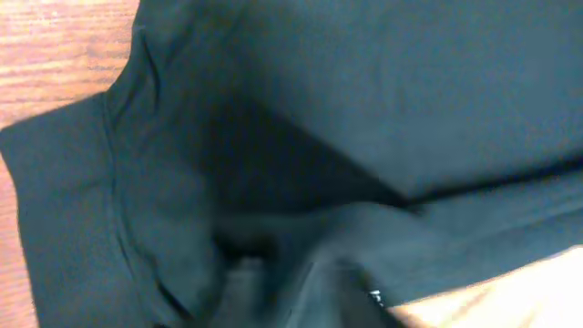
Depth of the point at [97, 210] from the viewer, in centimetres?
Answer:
Depth: 20.1 cm.
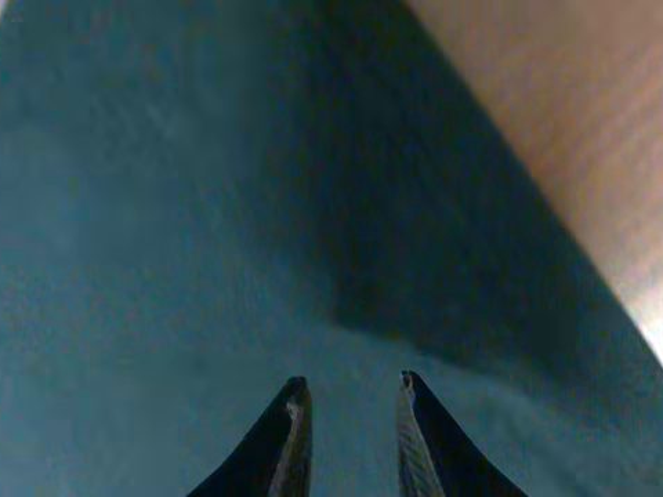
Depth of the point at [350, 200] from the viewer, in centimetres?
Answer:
Depth: 11.1 cm.
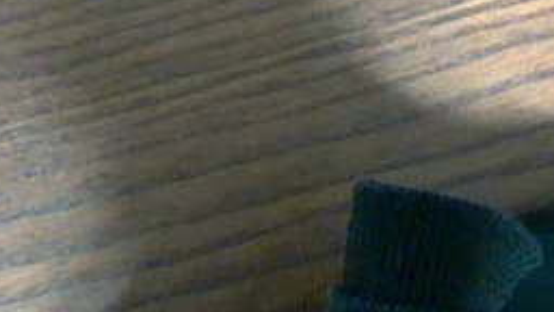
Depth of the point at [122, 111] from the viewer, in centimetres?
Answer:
Depth: 21.7 cm.
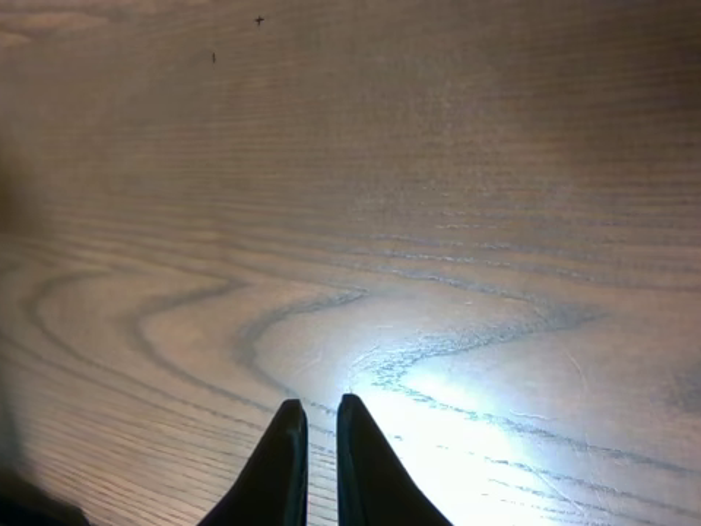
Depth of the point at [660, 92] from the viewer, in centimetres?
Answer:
Depth: 21.6 cm.
